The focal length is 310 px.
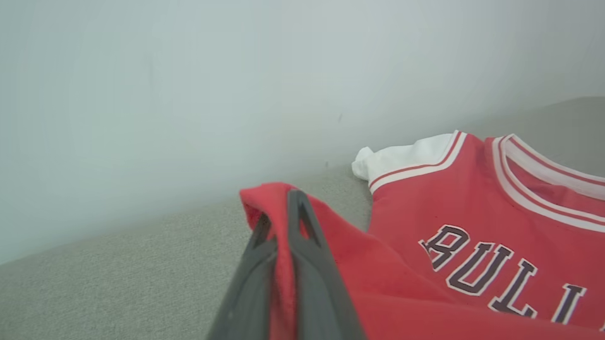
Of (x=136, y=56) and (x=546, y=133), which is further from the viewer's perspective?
(x=546, y=133)

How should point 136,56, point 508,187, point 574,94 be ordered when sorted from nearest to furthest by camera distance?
point 508,187 < point 136,56 < point 574,94

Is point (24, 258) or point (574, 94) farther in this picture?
point (574, 94)

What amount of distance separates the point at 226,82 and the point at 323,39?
0.154 m

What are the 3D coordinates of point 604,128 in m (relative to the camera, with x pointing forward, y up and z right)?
(0.458, 0.061, 0.444)

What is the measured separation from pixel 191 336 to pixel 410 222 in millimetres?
204

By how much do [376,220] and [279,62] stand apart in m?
0.278

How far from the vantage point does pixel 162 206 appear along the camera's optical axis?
0.475 metres

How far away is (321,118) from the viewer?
51.4 cm

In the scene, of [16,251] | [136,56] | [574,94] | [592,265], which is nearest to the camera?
[592,265]

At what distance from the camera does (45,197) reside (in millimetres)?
399

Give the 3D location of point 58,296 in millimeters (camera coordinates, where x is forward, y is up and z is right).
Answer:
(251, -115, -221)

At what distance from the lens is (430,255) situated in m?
0.255

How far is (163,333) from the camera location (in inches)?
8.42

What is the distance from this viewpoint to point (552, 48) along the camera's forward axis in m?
0.637

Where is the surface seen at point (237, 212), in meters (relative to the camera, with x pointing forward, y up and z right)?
(0.338, -0.048, -0.072)

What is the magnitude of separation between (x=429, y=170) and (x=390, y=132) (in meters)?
0.258

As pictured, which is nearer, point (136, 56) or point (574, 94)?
point (136, 56)

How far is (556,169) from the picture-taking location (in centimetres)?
31.7

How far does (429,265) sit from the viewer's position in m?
0.244

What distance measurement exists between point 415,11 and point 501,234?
372 millimetres

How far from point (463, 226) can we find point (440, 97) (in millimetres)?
378

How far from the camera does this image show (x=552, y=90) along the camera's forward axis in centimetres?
69.9
